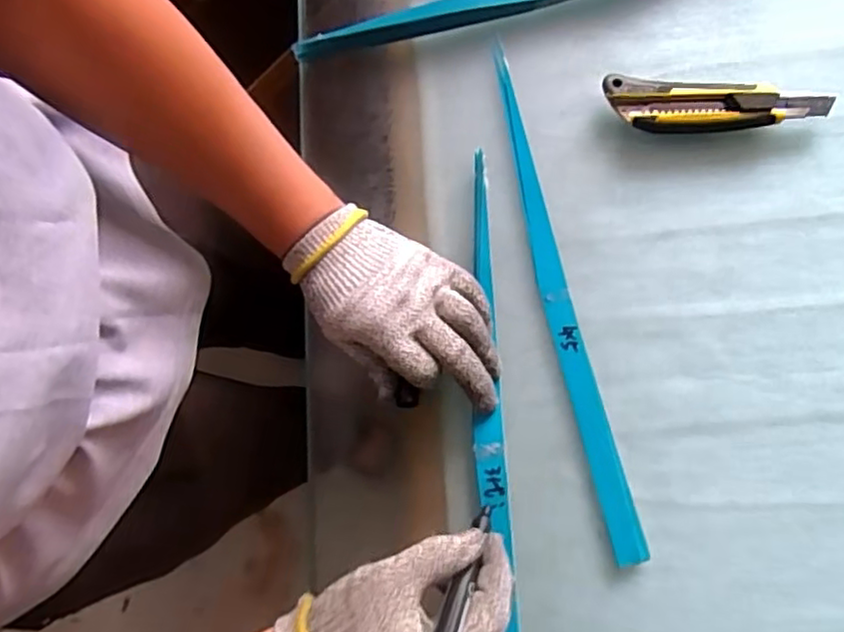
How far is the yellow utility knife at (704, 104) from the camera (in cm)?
48.0
